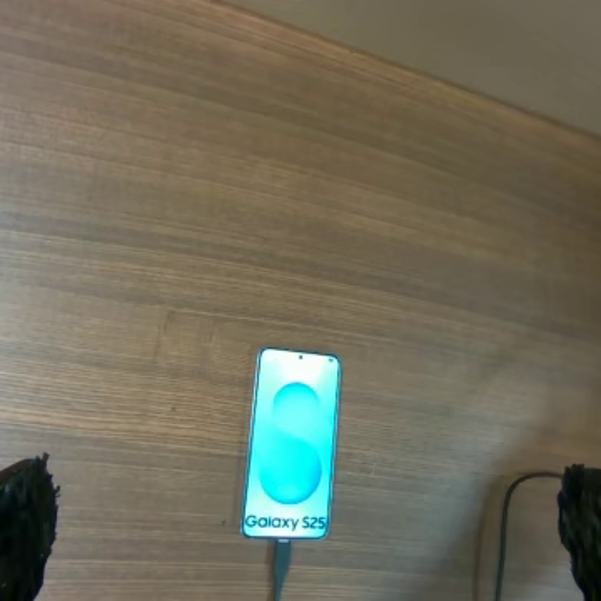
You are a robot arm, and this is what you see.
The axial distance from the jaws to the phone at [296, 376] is 29.9 centimetres.
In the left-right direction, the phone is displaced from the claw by 1.8 centimetres to the left.
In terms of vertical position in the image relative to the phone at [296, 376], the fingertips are further down.
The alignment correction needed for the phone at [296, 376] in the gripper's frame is 1.8 centimetres to the left and 17.7 centimetres down.
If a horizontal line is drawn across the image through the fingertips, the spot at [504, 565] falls below it.
